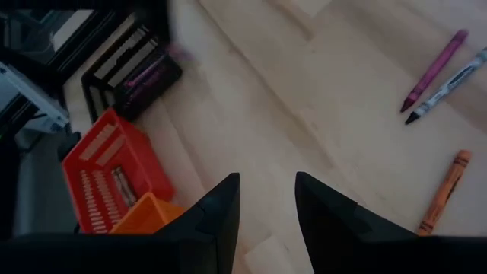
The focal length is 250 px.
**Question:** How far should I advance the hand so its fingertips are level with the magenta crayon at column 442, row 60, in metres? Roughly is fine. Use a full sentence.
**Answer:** Only counting the approach direction, the magenta crayon at column 442, row 60 is forward of the fingertip plane by 0.15m.

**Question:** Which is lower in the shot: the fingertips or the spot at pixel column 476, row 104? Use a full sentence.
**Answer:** The fingertips are lower in the shot.

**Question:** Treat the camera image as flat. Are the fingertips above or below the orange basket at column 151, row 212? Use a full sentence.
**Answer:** In the camera image, the fingertips are above the orange basket at column 151, row 212.

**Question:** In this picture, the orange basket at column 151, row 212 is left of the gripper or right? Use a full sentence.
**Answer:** Relative to the end effector, the orange basket at column 151, row 212 falls on the left.

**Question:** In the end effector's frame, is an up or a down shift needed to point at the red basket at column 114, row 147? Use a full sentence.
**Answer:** In the end effector's frame, the vertical direction toward the red basket at column 114, row 147 is down.

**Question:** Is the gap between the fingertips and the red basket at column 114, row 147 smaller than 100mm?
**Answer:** No.

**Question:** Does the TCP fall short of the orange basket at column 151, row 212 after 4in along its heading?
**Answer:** Yes.

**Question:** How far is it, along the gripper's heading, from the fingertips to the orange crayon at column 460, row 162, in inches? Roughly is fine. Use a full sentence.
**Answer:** The approach-axis offset between the TCP and the orange crayon at column 460, row 162 is 4in.

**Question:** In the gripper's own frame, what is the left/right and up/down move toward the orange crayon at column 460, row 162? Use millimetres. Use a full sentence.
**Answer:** To line the gripper up with the orange crayon at column 460, row 162 in its own frame, it should move 170mm right and 35mm down.

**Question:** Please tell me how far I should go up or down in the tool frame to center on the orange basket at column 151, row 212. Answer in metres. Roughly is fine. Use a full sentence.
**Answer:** For the arm to point straight at the orange basket at column 151, row 212, its up/down shift in the gripper's frame is 0.12m down.

